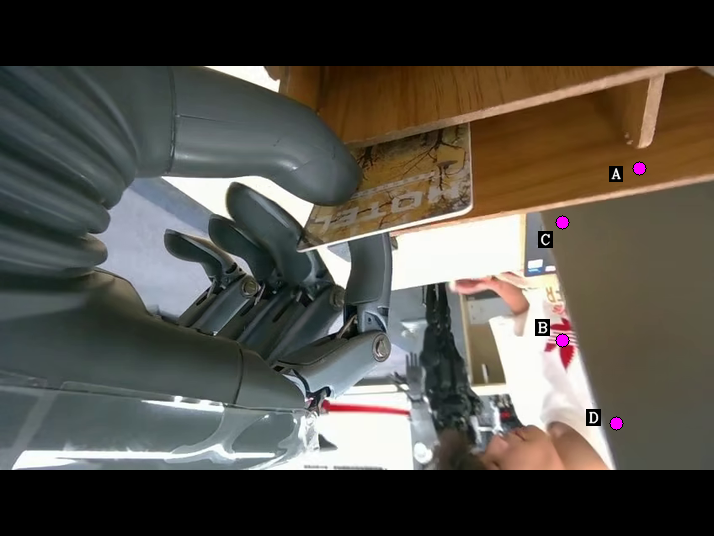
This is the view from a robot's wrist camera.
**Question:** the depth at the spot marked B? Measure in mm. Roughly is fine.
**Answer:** 772

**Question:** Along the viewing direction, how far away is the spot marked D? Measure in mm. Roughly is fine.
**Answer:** 166

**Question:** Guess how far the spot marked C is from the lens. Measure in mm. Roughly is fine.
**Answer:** 239

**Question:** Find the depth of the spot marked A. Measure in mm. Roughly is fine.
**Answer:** 100

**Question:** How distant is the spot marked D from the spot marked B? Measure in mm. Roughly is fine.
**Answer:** 691

